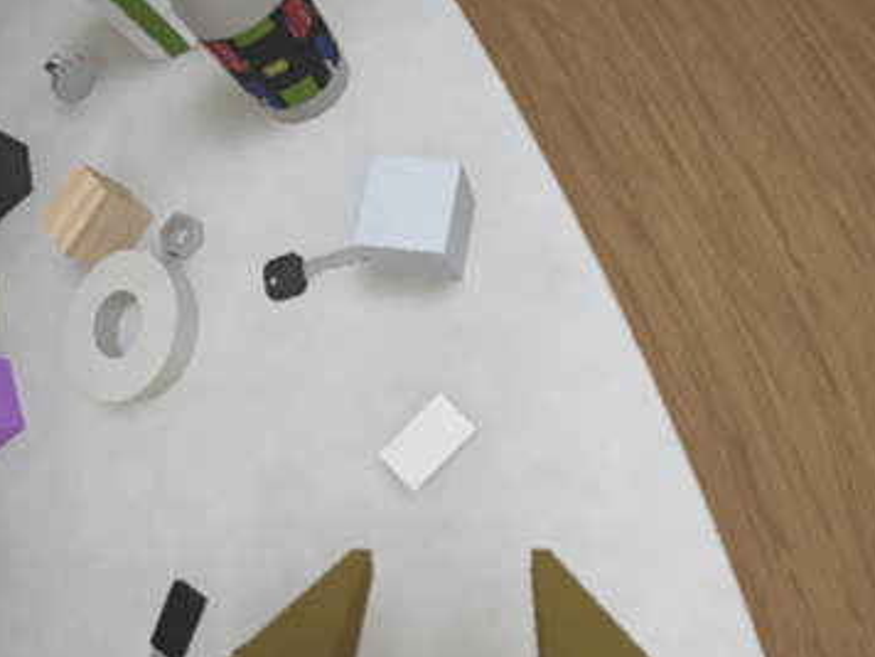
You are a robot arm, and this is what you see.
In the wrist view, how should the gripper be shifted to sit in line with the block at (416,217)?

1.6 cm to the left; 7.5 cm up

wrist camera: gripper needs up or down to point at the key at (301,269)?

Up

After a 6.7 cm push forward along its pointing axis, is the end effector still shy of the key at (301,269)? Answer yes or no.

Yes

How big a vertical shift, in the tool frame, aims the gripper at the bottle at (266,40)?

14.9 cm up

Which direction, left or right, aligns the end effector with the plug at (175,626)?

Left

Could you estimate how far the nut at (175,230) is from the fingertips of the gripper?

22.0 cm

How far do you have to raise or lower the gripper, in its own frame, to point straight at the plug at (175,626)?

9.5 cm down

